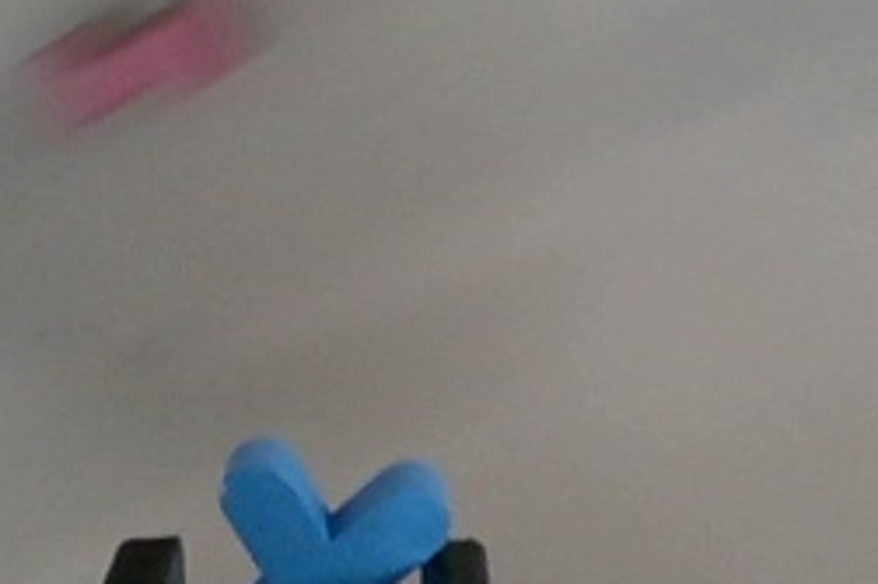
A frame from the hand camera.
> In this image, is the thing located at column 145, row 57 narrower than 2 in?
Yes.
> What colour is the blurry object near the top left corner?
The blurry object is pink.
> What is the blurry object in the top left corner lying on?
a plain greyish surface
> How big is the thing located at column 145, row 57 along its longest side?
1.7 in.
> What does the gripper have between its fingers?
a blue piece shaped like an X or Y
